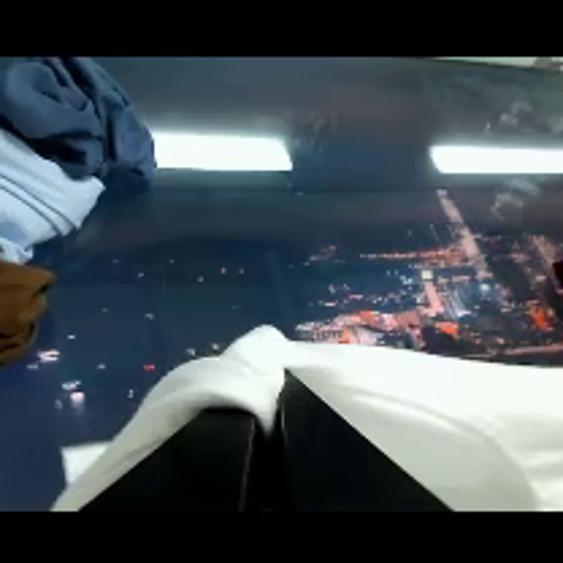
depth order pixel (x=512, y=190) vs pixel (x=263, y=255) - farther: Pixel (x=512, y=190)
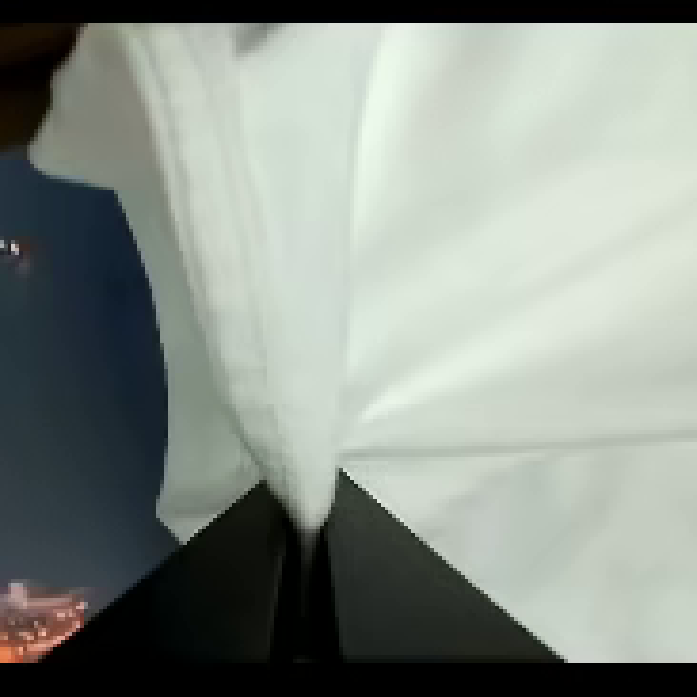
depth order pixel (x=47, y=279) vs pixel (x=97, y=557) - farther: Pixel (x=97, y=557)
